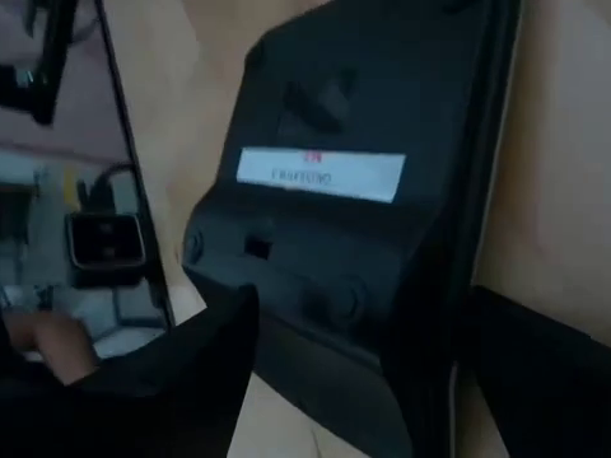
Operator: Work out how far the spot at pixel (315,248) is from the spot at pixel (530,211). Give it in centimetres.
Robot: roughly 5.2 cm
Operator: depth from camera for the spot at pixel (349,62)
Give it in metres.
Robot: 0.116 m from the camera.
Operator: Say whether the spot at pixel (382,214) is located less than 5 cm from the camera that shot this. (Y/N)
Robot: N
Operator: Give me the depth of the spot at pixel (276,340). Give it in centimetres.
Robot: Roughly 11.7 cm from the viewpoint.
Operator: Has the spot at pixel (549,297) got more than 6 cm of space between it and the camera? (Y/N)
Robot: Y
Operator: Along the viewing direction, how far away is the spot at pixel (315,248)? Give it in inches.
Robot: Roughly 4.2 in from the viewpoint.
